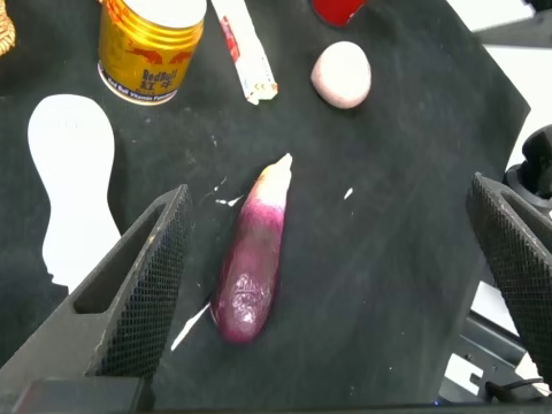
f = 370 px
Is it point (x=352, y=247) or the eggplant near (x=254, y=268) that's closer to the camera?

The eggplant near (x=254, y=268), I think.

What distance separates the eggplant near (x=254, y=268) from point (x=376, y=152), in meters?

Around 0.229 m, point to point.

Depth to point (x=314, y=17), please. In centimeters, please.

The depth is 44.1 cm.

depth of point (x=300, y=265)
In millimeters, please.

Depth: 321 mm.

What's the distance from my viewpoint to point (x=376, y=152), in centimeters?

It's roughly 41.8 cm from the lens.

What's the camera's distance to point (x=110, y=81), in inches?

11.4 in.

